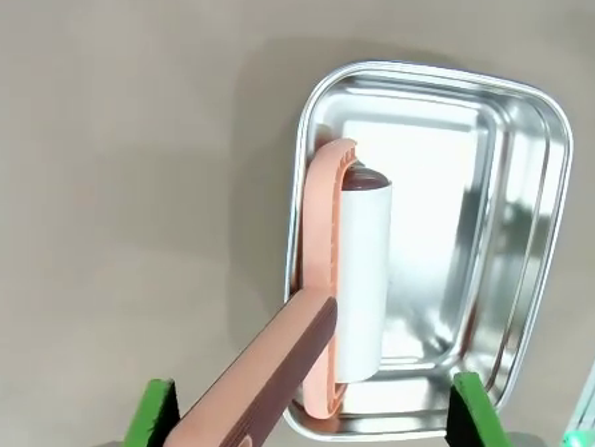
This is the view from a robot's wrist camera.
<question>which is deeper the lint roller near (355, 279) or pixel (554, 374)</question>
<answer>pixel (554, 374)</answer>
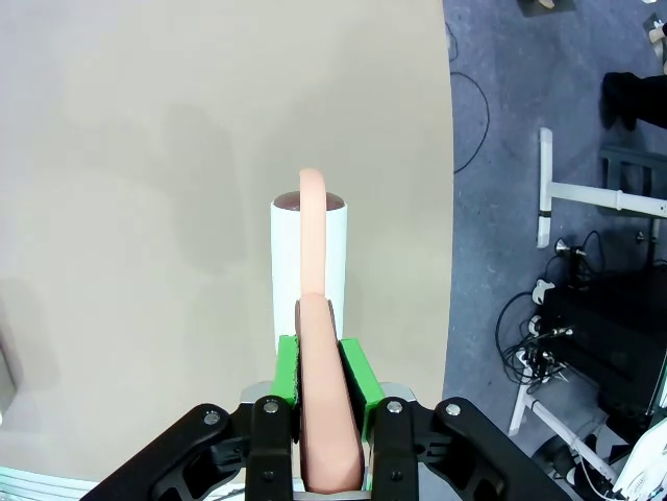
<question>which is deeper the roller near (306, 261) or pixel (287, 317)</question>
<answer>pixel (287, 317)</answer>
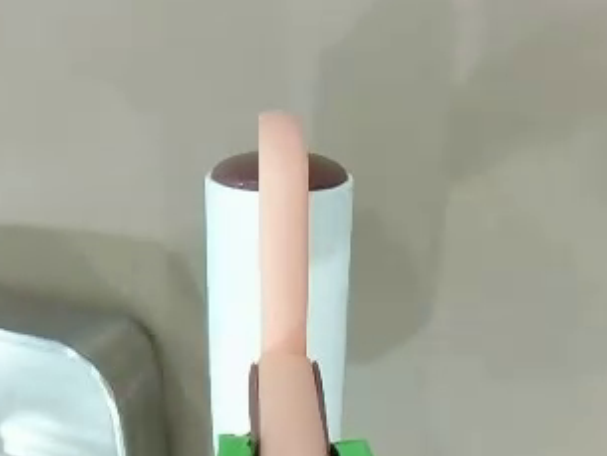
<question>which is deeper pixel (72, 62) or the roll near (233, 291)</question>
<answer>pixel (72, 62)</answer>
